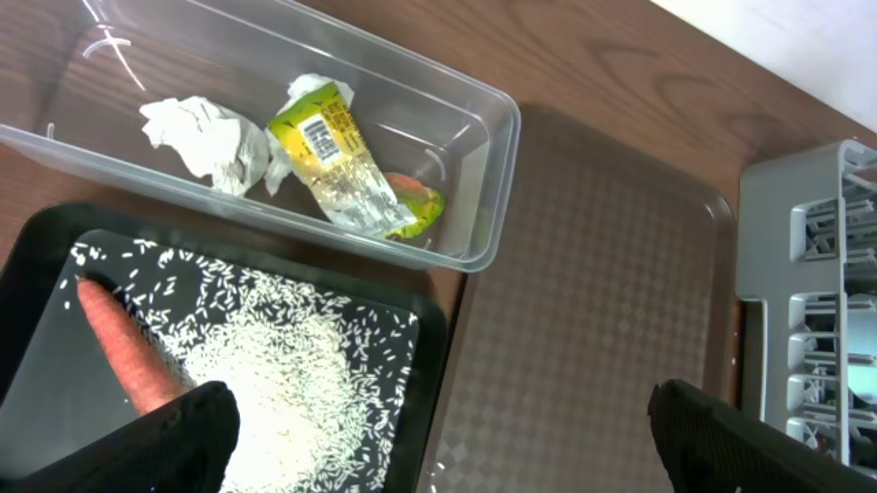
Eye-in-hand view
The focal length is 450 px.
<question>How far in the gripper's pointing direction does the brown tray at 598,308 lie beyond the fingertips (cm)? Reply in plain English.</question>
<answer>The along-axis distance from the fingertips to the brown tray at 598,308 works out to 29.2 cm.</answer>
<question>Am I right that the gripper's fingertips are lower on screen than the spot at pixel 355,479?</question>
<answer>No.</answer>
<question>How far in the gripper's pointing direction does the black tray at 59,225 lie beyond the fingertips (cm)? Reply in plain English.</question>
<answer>Measured along the approach axis, the fingertips are short of the black tray at 59,225 by 19.7 cm.</answer>
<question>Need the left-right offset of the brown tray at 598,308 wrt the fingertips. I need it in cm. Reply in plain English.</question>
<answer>Seen from the wrist camera, the brown tray at 598,308 is offset from the fingertips by 15.2 cm to the right.</answer>
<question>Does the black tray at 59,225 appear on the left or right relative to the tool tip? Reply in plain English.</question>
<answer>In the photo, the black tray at 59,225 is found to the left of the gripper.</answer>
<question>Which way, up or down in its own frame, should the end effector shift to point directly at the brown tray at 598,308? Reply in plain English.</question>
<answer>In the gripper frame, pointing straight at the brown tray at 598,308 requires the gripper to move down.</answer>
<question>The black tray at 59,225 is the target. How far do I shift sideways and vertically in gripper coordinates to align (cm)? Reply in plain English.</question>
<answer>The alignment correction needed for the black tray at 59,225 in the gripper frame is 25.4 cm to the left and 4.3 cm down.</answer>
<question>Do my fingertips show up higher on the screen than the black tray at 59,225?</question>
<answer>No.</answer>
